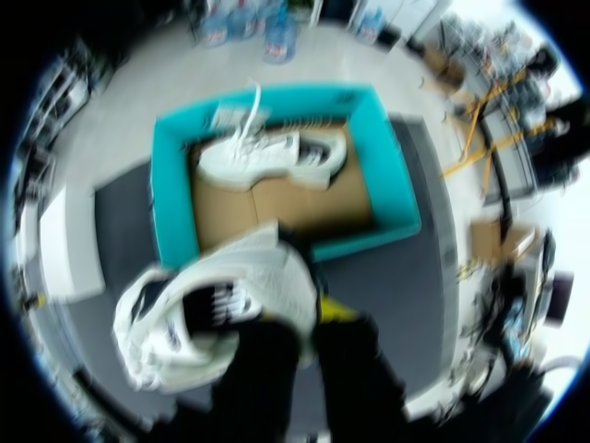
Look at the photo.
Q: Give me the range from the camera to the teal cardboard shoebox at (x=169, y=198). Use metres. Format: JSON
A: {"result_m": 0.270}
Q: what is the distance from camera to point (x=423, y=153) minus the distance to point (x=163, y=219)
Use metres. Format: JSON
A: {"result_m": 0.236}
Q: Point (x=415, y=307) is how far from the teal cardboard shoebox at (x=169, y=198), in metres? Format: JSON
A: {"result_m": 0.620}
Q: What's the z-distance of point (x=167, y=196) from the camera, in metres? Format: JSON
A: {"result_m": 0.260}
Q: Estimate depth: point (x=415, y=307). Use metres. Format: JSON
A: {"result_m": 0.441}
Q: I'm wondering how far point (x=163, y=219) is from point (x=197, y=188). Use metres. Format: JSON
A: {"result_m": 0.149}
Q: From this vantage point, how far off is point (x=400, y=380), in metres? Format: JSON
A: {"result_m": 0.426}
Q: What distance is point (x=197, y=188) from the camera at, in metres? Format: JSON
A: {"result_m": 0.368}
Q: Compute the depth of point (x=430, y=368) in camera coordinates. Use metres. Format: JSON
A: {"result_m": 0.446}
